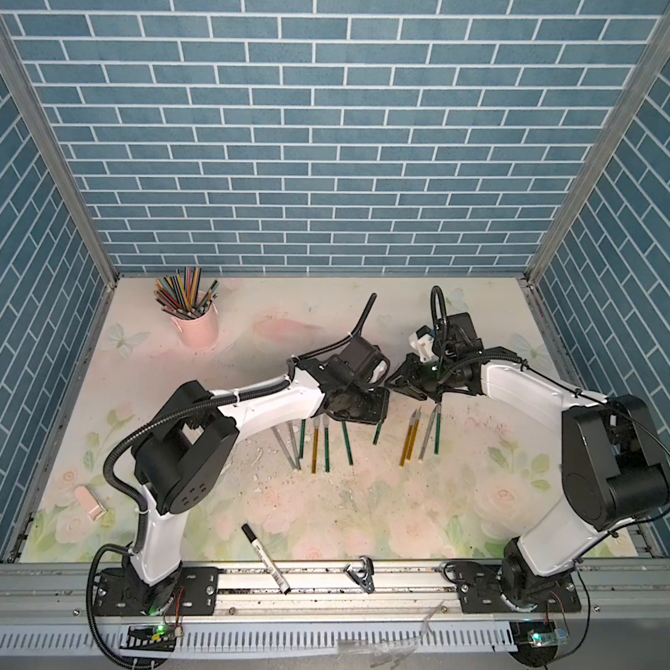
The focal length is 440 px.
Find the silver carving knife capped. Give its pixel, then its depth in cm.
(428, 437), 93.3 cm
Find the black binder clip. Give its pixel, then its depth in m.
(363, 578), 0.760 m
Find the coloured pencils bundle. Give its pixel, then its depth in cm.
(178, 294), 100.3 cm
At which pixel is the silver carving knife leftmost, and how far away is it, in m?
(289, 444), 0.924 m
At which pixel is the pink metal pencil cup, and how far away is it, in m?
(202, 333), 1.034 m
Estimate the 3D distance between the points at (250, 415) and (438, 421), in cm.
55.7
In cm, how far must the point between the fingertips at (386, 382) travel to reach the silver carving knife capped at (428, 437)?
14.6
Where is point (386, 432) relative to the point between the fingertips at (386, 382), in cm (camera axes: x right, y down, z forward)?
0.4, 10.9, 1.4
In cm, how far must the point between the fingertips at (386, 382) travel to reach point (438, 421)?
14.9
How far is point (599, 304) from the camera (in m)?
1.004
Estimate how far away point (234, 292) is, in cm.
120.3
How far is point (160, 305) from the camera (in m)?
0.962
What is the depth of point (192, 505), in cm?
51.8
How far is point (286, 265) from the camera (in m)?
1.252
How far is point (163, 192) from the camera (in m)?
1.064
